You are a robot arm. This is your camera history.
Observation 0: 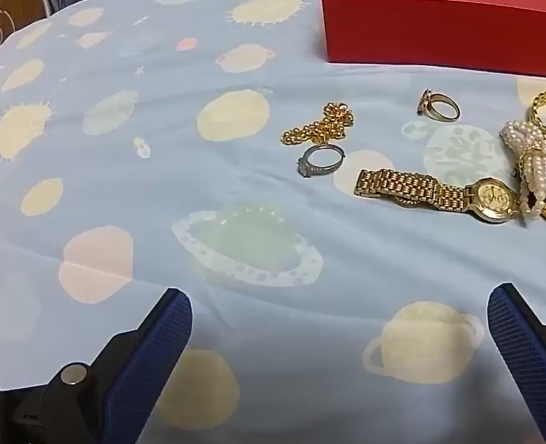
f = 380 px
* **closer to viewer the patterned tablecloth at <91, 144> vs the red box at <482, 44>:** red box
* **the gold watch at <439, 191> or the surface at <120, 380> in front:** surface at <120, 380>
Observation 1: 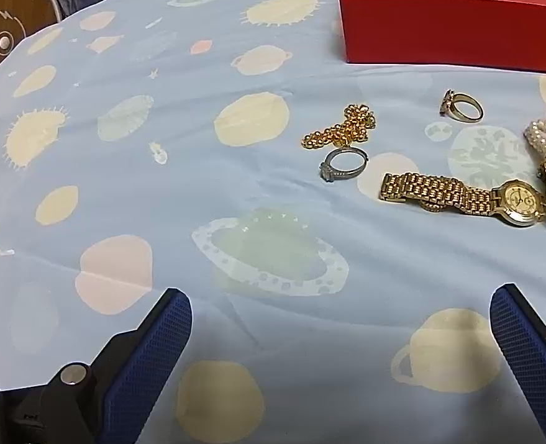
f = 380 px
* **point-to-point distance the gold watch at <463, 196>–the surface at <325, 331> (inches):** 3.3
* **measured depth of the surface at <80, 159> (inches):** 9.5
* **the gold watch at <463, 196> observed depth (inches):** 6.0
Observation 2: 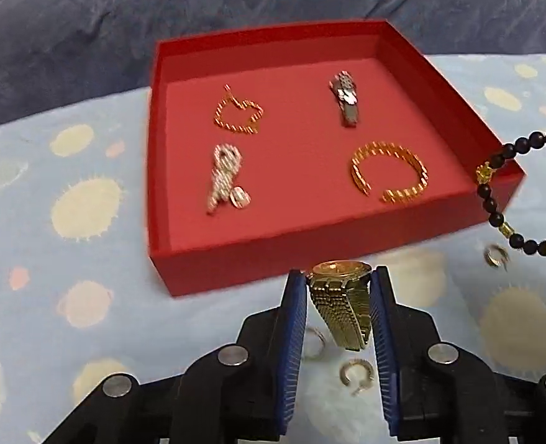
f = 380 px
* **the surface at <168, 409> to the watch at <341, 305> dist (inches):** 2.8
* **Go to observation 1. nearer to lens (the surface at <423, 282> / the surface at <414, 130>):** surface at <423, 282>
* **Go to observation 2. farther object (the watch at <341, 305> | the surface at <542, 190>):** surface at <542, 190>
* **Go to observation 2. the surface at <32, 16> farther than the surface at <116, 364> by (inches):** 16.8
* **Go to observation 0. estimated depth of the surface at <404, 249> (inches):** 6.0
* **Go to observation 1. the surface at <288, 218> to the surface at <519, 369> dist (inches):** 4.5
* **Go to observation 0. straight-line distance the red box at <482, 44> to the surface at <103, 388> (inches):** 9.9
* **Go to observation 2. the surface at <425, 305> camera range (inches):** 8.7
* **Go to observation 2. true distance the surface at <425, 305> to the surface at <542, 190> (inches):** 6.6
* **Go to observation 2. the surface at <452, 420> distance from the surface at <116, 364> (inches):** 7.7
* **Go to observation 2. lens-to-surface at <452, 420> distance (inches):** 2.4
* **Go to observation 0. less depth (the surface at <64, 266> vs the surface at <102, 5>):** surface at <64, 266>
